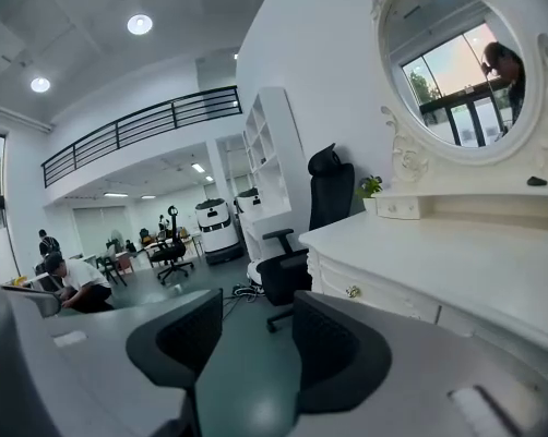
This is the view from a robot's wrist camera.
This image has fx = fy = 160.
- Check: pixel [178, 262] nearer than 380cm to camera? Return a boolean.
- true
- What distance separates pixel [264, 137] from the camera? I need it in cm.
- approx. 152.5cm
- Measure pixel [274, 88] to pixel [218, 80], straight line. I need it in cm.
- approx. 347.9cm
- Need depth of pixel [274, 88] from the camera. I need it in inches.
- approx. 49.5in
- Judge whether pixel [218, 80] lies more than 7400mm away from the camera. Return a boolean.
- false
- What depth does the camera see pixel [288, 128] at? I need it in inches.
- approx. 52.0in
